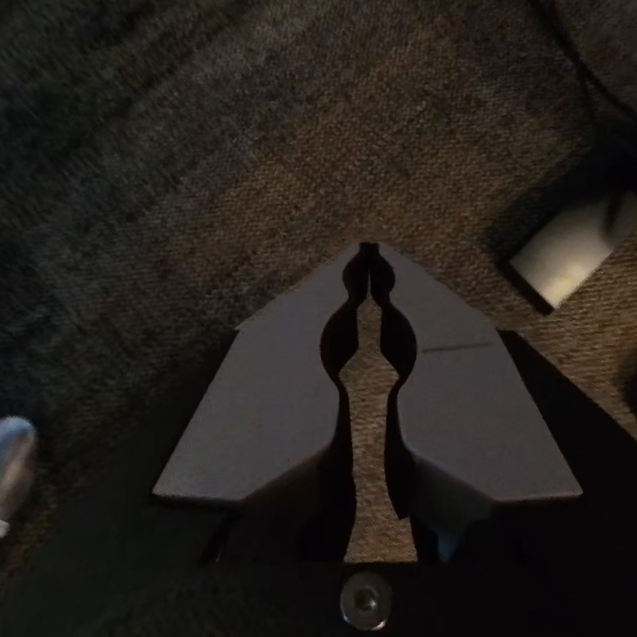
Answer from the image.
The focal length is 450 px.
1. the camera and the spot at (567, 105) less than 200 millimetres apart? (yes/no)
no
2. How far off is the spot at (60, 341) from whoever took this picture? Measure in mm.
581
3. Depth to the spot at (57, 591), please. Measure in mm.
62
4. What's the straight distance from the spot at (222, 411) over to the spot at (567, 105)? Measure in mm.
646
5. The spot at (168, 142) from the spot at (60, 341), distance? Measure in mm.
278
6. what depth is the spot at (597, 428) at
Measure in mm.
71
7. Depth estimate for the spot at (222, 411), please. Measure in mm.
82
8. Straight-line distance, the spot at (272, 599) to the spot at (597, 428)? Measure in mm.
55
